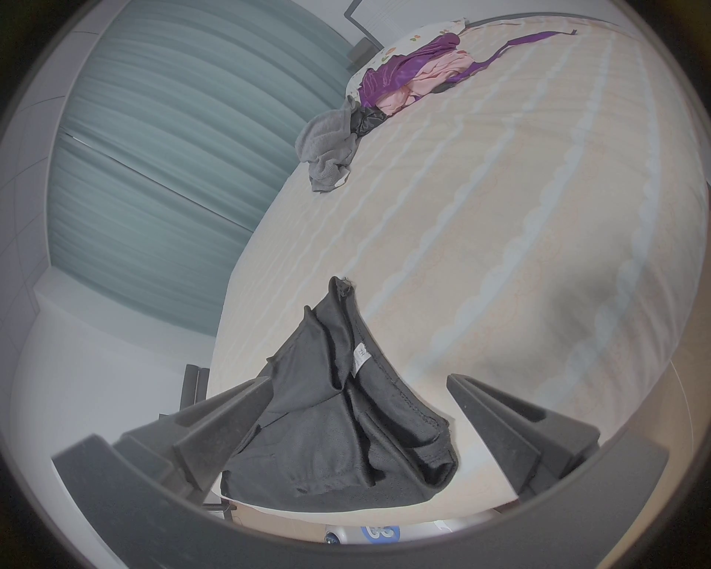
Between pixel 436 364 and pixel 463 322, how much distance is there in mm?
37

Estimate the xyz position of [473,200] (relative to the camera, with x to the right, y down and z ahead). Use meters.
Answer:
(0.109, -0.077, 0.150)

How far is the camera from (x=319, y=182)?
388mm

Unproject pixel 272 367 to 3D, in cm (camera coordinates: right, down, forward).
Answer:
(-12.6, 12.7, 26.8)

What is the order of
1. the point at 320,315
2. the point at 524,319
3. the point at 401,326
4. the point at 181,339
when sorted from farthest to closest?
1. the point at 181,339
2. the point at 320,315
3. the point at 401,326
4. the point at 524,319

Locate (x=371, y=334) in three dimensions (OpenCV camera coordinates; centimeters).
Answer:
(1.6, 4.8, 18.5)

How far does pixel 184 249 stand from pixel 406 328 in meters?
2.066

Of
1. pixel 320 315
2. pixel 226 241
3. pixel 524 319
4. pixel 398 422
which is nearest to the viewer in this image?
pixel 524 319

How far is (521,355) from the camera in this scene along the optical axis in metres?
0.090

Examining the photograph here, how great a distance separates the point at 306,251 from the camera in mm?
374

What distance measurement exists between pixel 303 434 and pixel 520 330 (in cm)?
22.0

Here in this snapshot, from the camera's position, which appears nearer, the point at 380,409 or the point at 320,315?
the point at 380,409

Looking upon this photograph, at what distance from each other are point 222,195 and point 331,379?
5.635 ft

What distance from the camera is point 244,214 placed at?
1436 mm

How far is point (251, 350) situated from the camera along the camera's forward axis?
41.0 cm

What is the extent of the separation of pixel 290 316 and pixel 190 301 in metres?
2.230

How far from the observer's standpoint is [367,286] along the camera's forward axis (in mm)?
213

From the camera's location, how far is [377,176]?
0.944 feet

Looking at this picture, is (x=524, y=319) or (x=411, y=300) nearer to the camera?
(x=524, y=319)

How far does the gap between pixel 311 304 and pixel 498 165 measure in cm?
28.8

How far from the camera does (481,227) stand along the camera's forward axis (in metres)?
0.138

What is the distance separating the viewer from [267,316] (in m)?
0.402
